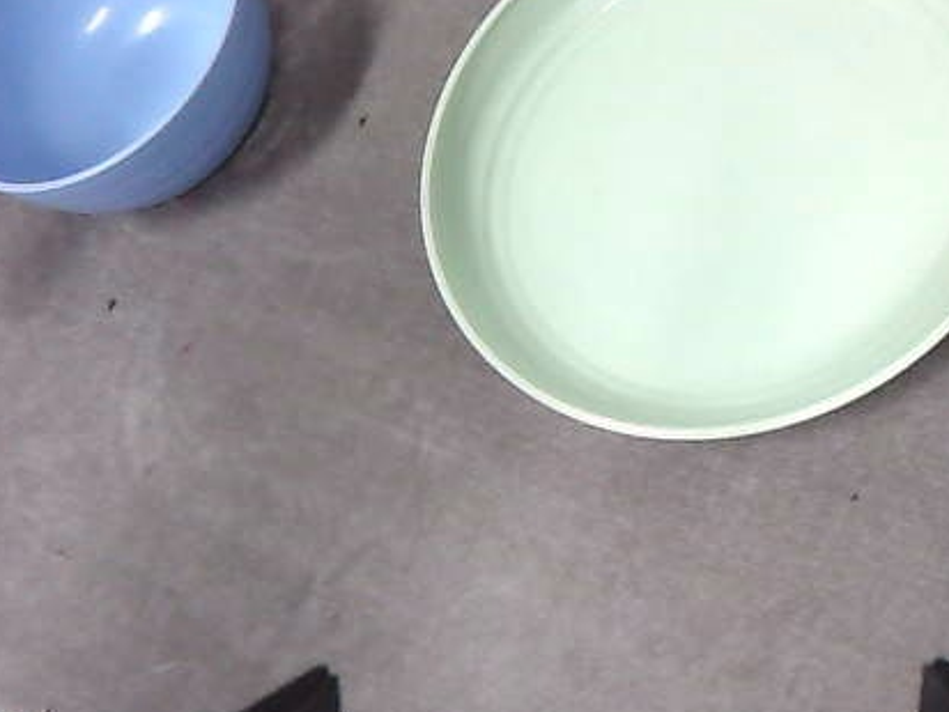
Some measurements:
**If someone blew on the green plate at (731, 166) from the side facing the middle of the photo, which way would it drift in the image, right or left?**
right

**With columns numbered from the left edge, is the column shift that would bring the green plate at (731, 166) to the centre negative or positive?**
negative

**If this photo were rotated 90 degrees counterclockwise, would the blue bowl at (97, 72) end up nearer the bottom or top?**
bottom

